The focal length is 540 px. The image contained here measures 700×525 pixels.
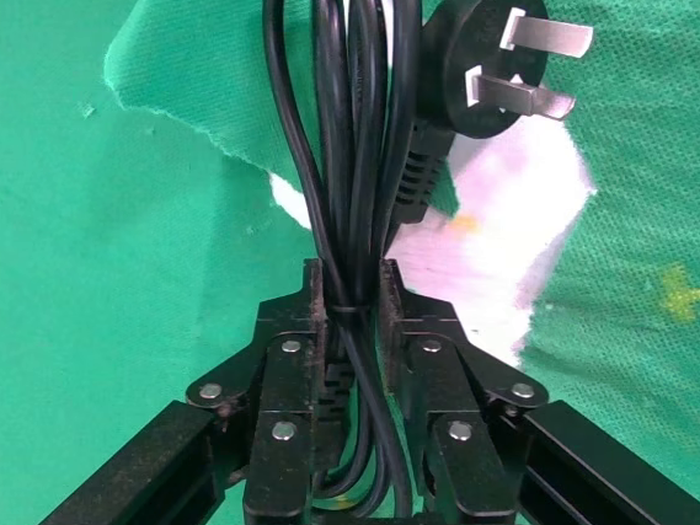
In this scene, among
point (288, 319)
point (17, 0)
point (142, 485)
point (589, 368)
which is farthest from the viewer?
point (17, 0)

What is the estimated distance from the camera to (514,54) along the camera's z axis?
13.1cm

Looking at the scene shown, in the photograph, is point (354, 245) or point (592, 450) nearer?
point (592, 450)

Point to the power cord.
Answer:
(345, 132)

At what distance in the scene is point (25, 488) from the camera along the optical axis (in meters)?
0.318

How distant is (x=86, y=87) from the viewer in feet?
0.690

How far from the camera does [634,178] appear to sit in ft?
0.490

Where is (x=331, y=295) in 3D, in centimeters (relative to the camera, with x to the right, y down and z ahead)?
(-0.6, 1.0, 15.7)

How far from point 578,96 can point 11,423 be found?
1.096 ft

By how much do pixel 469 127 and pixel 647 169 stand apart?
5.2 centimetres

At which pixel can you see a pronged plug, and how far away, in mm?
(473, 65), 127 mm

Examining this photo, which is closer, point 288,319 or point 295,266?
point 288,319

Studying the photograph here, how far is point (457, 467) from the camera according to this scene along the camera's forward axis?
8.7 centimetres

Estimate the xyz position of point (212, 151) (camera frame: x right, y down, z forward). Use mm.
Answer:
(-51, -41, 195)

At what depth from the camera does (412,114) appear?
13.2 cm

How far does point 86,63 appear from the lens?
0.207 meters

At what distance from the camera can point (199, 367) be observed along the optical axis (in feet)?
0.747

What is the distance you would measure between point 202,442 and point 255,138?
10.2cm

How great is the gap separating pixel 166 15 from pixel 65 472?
270 millimetres
